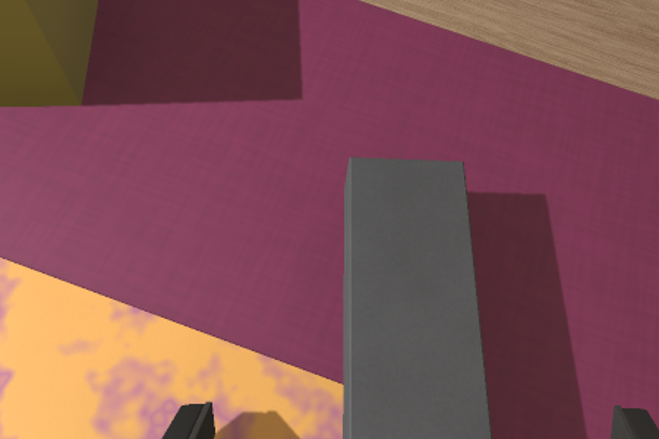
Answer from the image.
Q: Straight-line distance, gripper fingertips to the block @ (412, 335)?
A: 2.1 cm
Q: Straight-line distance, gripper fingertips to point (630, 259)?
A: 9.8 cm
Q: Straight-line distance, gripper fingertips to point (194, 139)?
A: 11.6 cm
